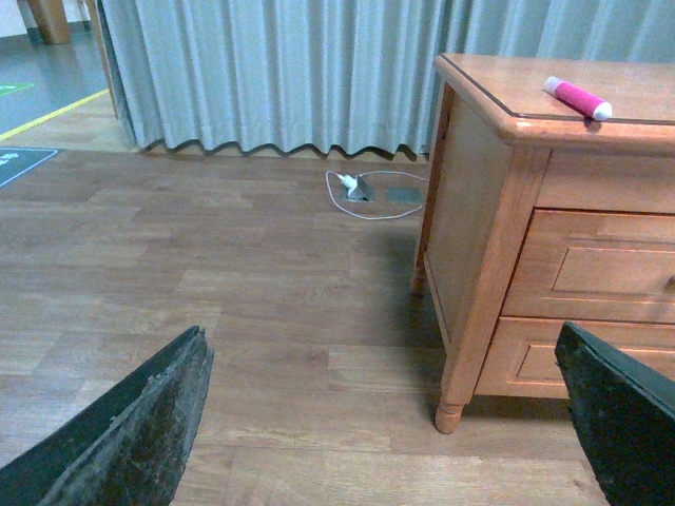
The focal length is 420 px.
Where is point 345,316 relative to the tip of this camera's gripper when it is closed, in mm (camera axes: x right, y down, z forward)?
(10, 107, 837)

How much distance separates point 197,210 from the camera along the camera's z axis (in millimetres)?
1342

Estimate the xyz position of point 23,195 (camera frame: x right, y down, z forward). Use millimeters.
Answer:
(-1046, -213, 1391)

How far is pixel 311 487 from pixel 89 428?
0.629 meters

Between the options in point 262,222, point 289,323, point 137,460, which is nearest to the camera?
point 137,460

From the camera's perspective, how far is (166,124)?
1.669 m

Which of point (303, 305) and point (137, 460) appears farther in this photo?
point (303, 305)

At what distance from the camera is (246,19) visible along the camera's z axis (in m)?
1.490

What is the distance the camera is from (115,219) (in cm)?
127.2

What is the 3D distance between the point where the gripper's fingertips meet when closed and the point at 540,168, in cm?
38.2

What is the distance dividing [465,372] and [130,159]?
1.602m

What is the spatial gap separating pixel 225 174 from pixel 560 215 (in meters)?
1.345

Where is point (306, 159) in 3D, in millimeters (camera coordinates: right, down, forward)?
(-126, -410, 1733)

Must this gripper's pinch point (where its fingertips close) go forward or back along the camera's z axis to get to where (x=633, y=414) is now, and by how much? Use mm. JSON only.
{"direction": "back", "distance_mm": 26}

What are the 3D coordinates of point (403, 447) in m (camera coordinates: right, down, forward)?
(0.106, 0.301, 0.670)

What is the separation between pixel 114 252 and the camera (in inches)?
44.15

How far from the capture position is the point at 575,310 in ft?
1.695

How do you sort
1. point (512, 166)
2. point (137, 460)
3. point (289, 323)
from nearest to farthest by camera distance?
point (137, 460), point (512, 166), point (289, 323)

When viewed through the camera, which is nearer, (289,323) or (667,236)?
(667,236)

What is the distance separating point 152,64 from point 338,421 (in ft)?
4.772

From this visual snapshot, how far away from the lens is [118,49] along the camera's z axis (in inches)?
59.68

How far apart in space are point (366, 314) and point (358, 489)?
398 mm

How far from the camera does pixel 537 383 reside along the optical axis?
1.968 feet

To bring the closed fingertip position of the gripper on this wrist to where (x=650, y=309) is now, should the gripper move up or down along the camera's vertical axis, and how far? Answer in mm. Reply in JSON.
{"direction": "down", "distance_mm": 40}

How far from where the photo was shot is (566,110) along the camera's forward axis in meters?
0.403

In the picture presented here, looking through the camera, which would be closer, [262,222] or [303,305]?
[303,305]

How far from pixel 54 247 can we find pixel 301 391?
842 millimetres
